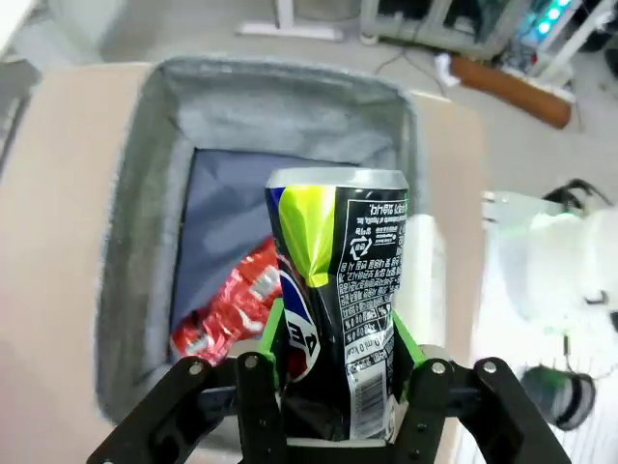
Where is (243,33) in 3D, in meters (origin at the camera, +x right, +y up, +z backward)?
(-0.290, 0.910, -1.366)

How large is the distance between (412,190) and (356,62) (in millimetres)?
1306

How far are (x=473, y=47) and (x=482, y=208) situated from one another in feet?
4.196

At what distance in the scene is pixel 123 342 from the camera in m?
0.245

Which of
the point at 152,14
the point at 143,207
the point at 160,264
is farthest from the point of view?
the point at 152,14

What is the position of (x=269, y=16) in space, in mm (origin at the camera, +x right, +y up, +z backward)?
(-181, 1022, -1400)

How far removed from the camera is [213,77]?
0.261 metres

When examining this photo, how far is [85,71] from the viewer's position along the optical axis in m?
0.367

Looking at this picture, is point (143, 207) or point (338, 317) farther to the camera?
point (143, 207)

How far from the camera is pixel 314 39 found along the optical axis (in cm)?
136.6

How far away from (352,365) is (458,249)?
25.1 cm

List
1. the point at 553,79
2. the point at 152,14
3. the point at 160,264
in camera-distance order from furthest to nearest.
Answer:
1. the point at 152,14
2. the point at 553,79
3. the point at 160,264

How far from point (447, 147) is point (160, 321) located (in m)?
0.336

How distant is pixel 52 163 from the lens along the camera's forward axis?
337 millimetres

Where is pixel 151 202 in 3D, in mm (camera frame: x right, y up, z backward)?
(-138, 30, -284)

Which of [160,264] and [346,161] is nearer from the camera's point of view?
[160,264]

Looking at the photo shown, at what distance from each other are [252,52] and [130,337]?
4.589 ft

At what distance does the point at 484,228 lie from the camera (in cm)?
32.8

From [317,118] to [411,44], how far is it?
1.386 meters

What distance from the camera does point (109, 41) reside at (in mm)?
1385

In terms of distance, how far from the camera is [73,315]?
0.300m

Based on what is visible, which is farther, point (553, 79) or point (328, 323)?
point (553, 79)

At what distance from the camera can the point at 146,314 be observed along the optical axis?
0.281 meters
